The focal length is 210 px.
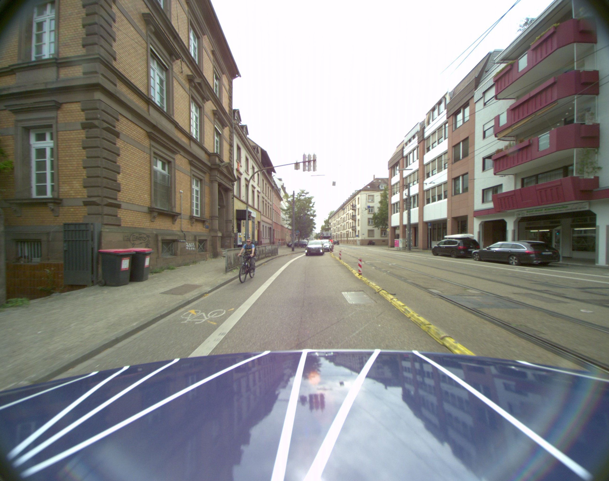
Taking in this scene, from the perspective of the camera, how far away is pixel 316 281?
28.5 feet

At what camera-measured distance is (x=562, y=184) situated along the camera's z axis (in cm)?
1144

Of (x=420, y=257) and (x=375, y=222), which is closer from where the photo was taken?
(x=420, y=257)

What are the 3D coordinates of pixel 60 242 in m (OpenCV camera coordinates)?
(-7.14, -0.01, 6.23)

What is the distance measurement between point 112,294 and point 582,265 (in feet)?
69.4

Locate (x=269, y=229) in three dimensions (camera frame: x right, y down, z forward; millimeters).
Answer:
(-6136, -2310, 36165)

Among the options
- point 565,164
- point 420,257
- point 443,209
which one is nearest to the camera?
point 565,164

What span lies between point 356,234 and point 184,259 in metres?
50.9

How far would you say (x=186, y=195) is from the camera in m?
11.2

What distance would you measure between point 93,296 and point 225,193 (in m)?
11.9

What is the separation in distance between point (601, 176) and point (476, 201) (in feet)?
27.0

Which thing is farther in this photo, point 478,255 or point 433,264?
point 478,255

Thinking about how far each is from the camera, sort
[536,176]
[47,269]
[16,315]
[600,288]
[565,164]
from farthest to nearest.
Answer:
[536,176] > [565,164] > [600,288] > [47,269] > [16,315]

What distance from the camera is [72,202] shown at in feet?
21.6

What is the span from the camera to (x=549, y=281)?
8195mm

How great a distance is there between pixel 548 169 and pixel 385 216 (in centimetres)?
3747

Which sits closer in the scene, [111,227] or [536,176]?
[111,227]

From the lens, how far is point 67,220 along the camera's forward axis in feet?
21.7

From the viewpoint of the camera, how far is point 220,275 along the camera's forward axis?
934 centimetres

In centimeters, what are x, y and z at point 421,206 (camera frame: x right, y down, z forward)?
(1535, -478, 2833)

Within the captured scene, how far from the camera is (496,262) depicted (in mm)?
15119

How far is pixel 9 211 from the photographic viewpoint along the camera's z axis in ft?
22.0

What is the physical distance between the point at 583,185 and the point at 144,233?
20831 millimetres
